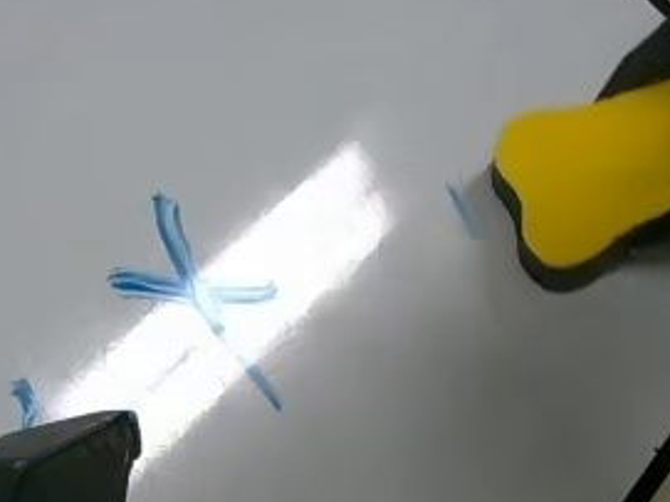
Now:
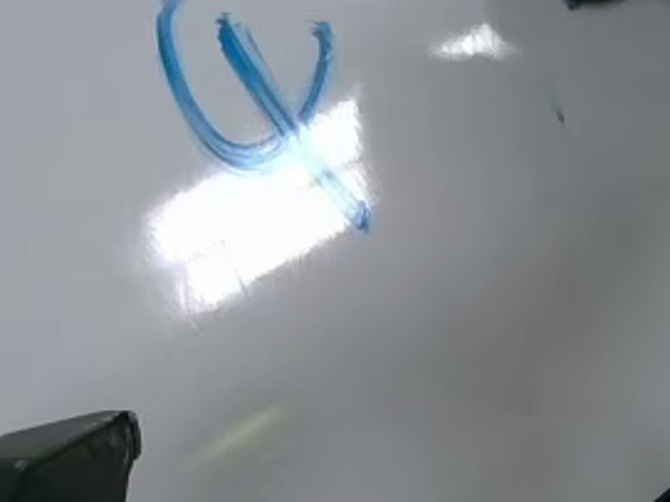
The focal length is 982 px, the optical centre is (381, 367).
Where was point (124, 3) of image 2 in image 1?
out of view
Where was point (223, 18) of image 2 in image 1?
out of view
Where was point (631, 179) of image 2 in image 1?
[360, 443]
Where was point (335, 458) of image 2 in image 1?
out of view
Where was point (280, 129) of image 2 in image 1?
hidden
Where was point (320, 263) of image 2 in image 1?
out of view
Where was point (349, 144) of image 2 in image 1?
hidden
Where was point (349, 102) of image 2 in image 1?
hidden
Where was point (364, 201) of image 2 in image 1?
out of view
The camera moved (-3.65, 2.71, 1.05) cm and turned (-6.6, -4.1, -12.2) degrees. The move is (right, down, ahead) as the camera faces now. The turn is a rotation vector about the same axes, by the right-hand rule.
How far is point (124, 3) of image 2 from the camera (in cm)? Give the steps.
In image 1: out of view, so can't triangulate
Depth ~ 15.2 cm
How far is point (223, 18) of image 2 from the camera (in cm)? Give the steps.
In image 1: out of view, so can't triangulate
Depth ~ 15.6 cm
